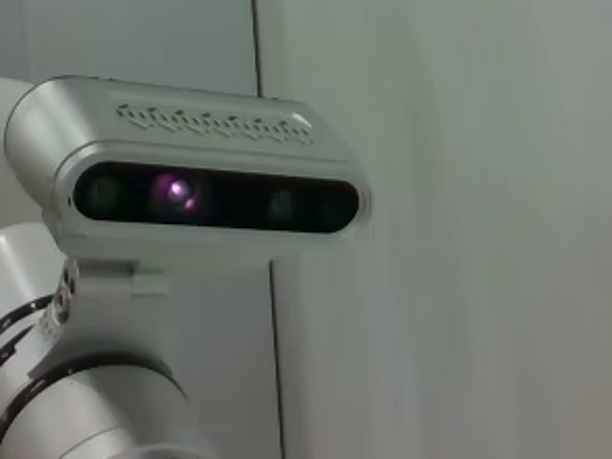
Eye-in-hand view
<question>which one is more distant the surface at <380, 420> or the surface at <245, 63></question>
<answer>the surface at <245, 63></answer>
<question>Which one is farther, camera-wise: the surface at <173, 140> or the surface at <362, 406>?</question>
<answer>the surface at <362, 406></answer>
<question>Give the depth of the surface at <233, 354> relative to the camera. Round it.</question>
<answer>about 7 feet</answer>
<question>Work out how far the surface at <362, 406> is from the surface at <245, 63>. Round it.</question>
<answer>about 2 feet</answer>
<question>How much distance separates the camera from the surface at <281, 381>? Round it.</question>
<answer>about 7 feet</answer>
<question>For this image, determine the depth of the surface at <330, 354>. Round it.</question>
<answer>about 6 feet</answer>
